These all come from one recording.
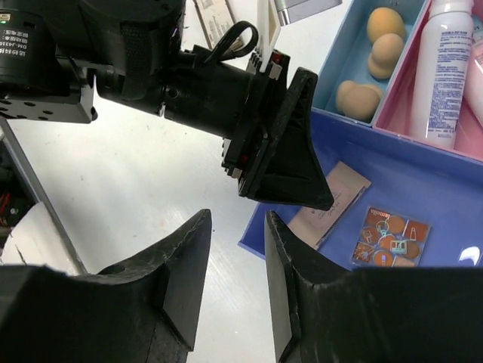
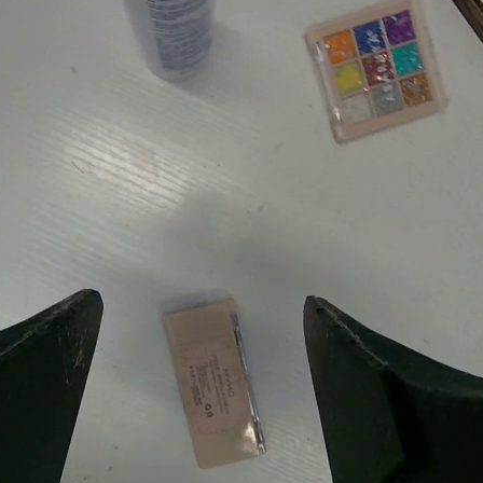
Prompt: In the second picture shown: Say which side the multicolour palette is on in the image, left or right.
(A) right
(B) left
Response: (A)

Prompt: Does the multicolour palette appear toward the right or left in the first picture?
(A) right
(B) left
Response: (A)

